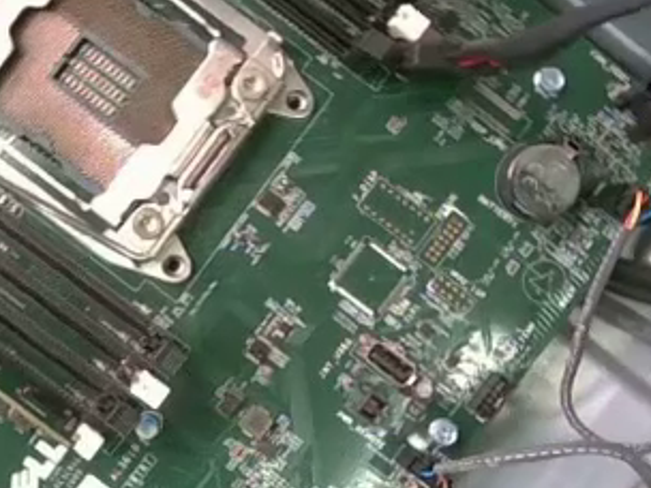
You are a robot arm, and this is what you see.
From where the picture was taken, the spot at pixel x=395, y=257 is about 23.9 centimetres away.
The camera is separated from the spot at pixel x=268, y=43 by 23.3 centimetres.
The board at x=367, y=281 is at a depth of 23.8 centimetres.
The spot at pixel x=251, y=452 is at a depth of 23.1 centimetres.
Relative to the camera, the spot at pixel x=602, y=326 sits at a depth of 26.6 centimetres.
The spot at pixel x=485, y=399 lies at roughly 23.8 centimetres from the camera.
